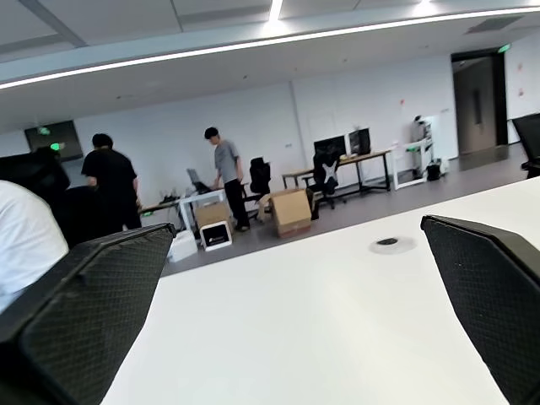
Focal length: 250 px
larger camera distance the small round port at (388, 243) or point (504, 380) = small round port at (388, 243)
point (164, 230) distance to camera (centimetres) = 8.8
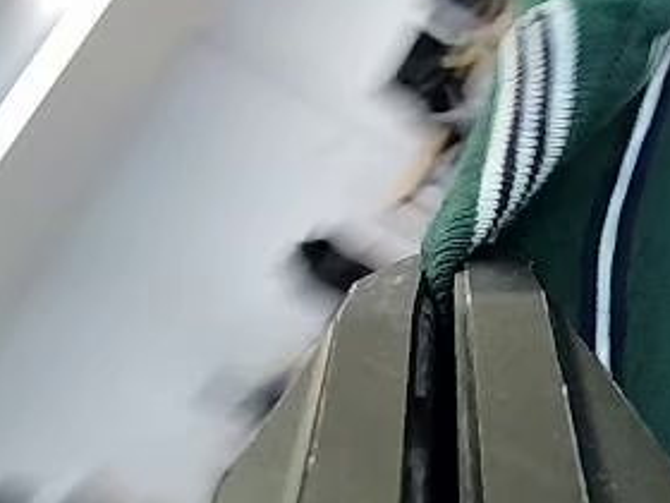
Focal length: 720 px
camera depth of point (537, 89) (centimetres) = 9.1
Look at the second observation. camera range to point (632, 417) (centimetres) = 6.4
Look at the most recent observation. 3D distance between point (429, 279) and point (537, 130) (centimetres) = 2.4
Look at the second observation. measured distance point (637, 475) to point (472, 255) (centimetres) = 3.2
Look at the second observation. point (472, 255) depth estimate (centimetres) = 8.4
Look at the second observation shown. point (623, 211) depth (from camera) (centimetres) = 10.5
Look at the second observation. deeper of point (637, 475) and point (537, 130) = point (537, 130)
